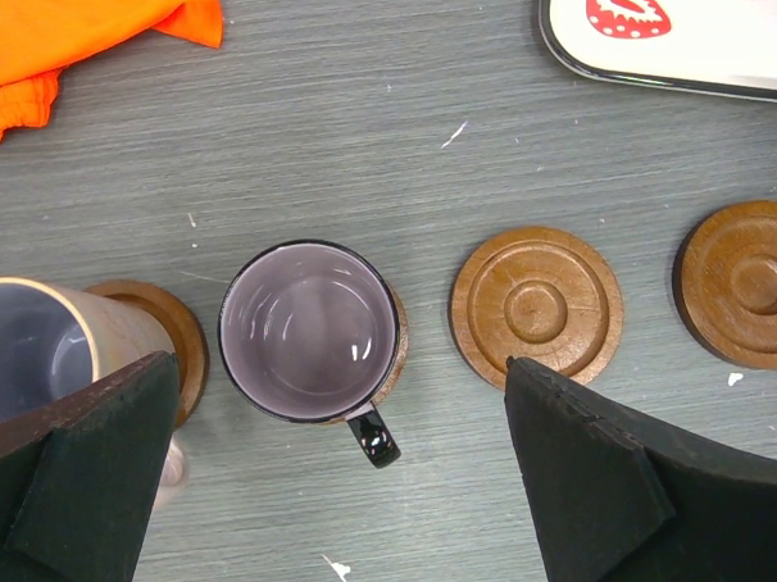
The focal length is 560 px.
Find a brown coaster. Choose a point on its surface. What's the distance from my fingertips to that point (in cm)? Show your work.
Where the fingertips would meet: pixel (340, 366), depth ≈ 14.9 cm
Brown coaster: pixel (763, 267), depth ≈ 35.5 cm
Ahead = object depth - fingertip depth = 35.5 - 14.9 = 20.6 cm
Right of the fingertips ≈ 27.0 cm
Down from the fingertips ≈ -3.9 cm
Total distance = √(ahead² + right² + down²) = √(20.6² + 27.0² + (-3.9)²) = 34.2 cm
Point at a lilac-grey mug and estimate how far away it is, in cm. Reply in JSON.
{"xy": [310, 314], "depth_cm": 35.2}
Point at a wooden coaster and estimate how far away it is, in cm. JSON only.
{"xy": [136, 292], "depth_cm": 35.7}
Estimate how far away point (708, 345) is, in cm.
35.0
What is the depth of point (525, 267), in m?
0.356
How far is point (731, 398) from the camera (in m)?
0.352
